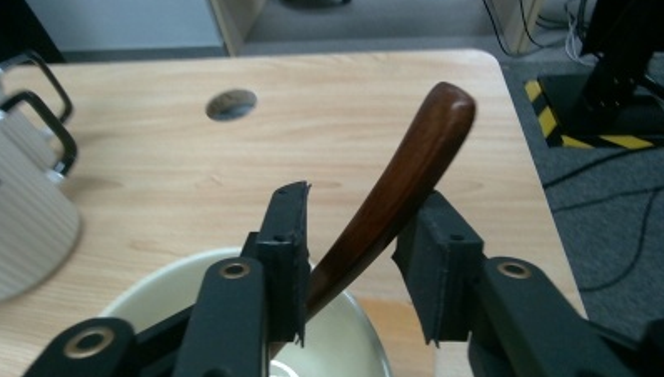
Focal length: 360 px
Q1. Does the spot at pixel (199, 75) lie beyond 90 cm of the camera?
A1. no

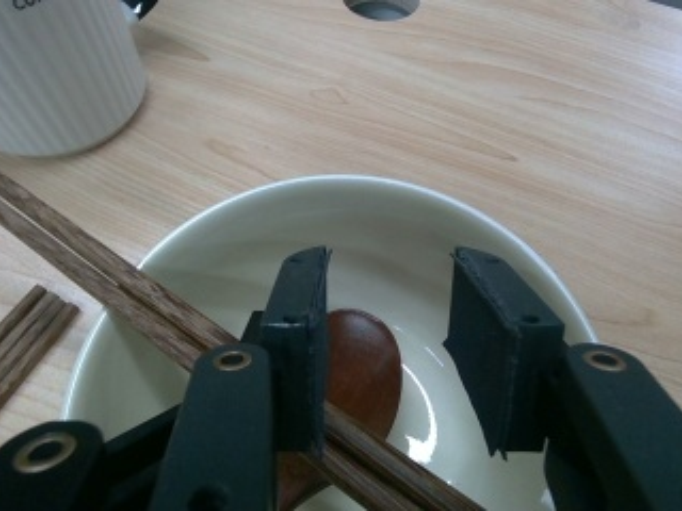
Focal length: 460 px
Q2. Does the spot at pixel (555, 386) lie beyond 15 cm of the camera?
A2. no

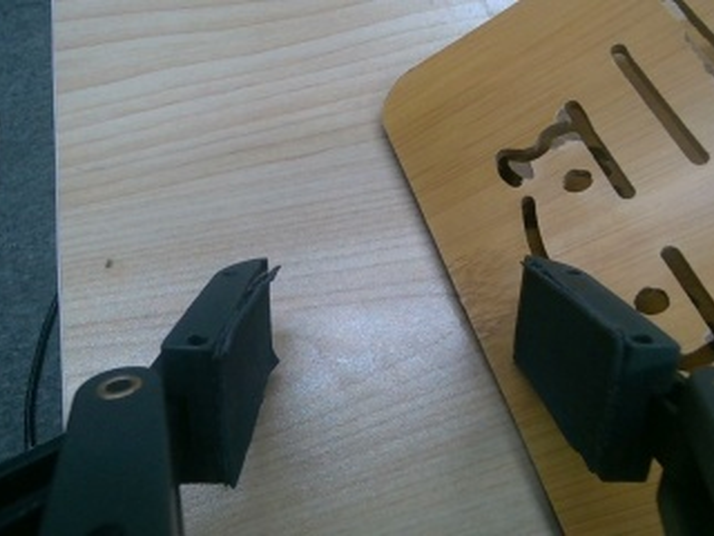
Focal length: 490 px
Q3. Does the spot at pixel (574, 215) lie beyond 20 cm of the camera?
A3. no

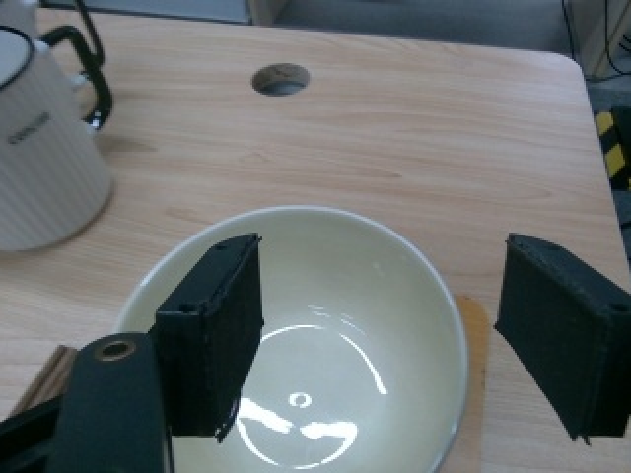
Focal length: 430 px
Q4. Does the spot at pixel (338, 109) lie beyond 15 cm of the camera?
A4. yes

